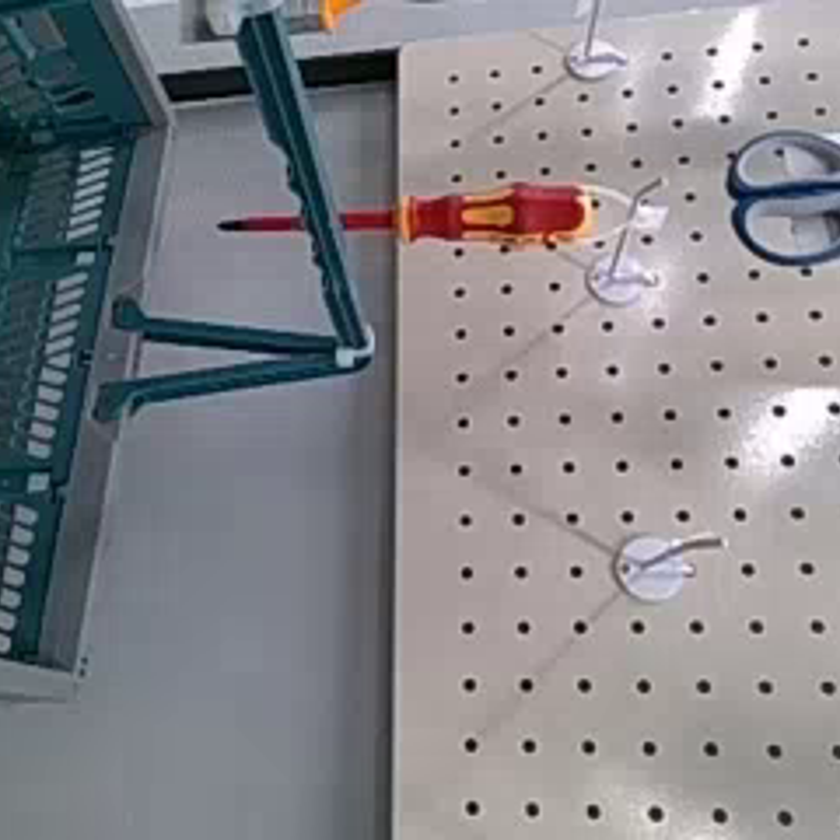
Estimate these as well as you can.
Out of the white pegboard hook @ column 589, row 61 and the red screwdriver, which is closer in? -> The red screwdriver.
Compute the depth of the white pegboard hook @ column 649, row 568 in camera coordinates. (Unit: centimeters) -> ~39.6 centimetres.
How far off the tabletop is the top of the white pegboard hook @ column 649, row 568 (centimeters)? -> ~3.4 centimetres.
